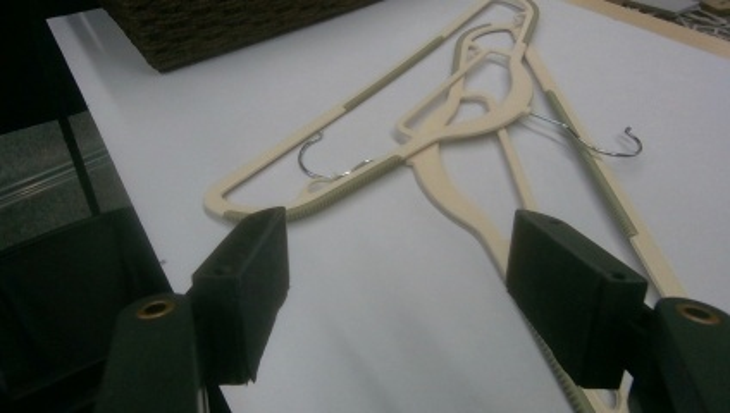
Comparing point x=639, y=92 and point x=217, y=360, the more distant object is point x=639, y=92.
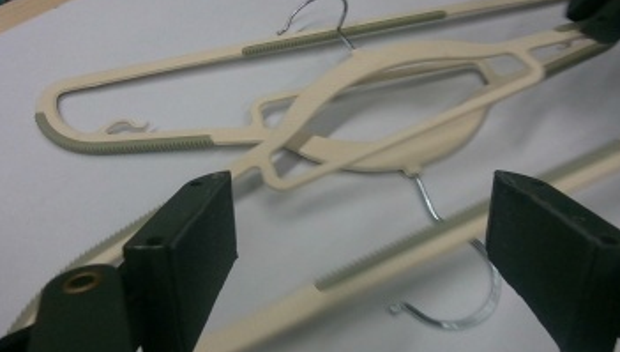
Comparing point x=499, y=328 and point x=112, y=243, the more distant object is point x=112, y=243.
